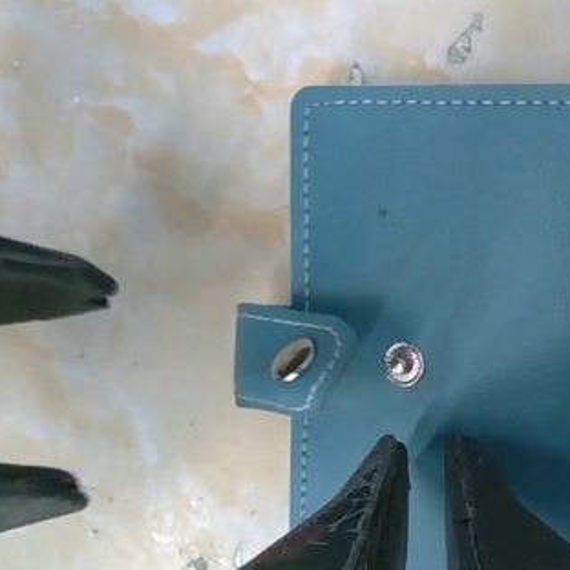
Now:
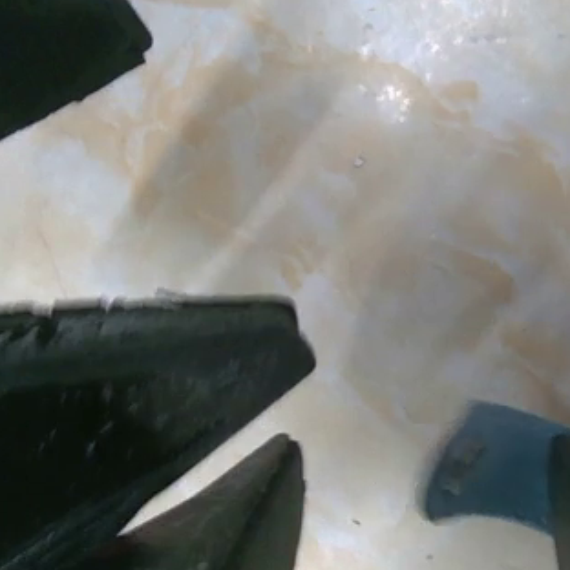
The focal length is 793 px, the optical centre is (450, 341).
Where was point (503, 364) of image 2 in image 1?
[141, 183]
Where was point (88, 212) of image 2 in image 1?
out of view
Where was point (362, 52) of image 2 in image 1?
out of view
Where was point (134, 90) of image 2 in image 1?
out of view
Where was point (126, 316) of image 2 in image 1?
moved
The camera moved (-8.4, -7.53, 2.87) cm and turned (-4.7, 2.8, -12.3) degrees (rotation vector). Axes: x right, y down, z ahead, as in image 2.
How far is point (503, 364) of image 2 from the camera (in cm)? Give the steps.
In image 1: (141, 183)
Lens distortion: small
Without the rotation = (141, 183) rotated by (4.7, -2.8, 12.3) degrees = (138, 41)
Disparity in x = 138 - 503 = -365 px
Pixels from centre = 138 - 450 = -312 px
Depth = (focal length * move right - pixels from centre * move ahead) / disparity = (793 * (-8.4) - (-312) * 2.87) / (-365) = (-6661.2 - (-895.44)) / (-365) = -5765.76 / (-365) = 15.8 cm
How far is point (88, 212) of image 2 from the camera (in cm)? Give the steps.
In image 1: out of view, so can't triangulate
Depth ≈ 19.3 cm
